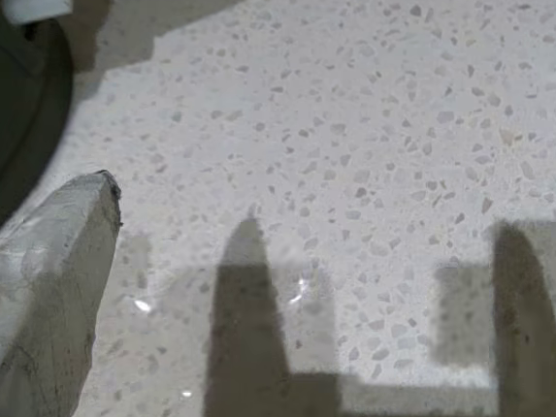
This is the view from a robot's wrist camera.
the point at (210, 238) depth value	0.189 m
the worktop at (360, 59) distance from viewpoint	0.205 m
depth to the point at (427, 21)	0.205 m
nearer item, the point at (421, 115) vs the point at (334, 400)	the point at (334, 400)
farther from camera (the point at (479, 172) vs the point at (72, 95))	the point at (72, 95)
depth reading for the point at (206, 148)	0.203 m
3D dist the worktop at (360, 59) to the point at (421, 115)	0.030 m
